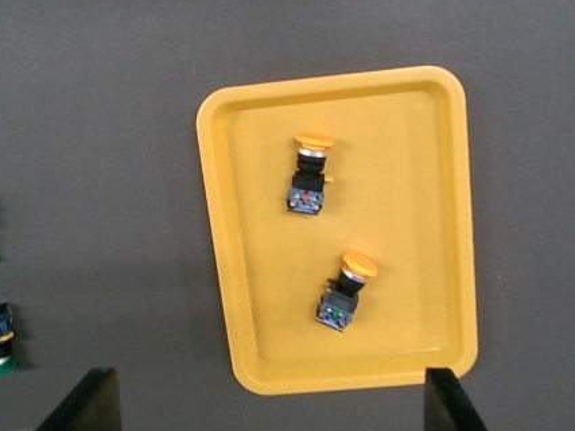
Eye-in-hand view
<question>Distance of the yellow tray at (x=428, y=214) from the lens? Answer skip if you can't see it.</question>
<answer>21.8 inches</answer>
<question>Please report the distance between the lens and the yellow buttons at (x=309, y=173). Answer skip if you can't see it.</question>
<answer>20.7 inches</answer>
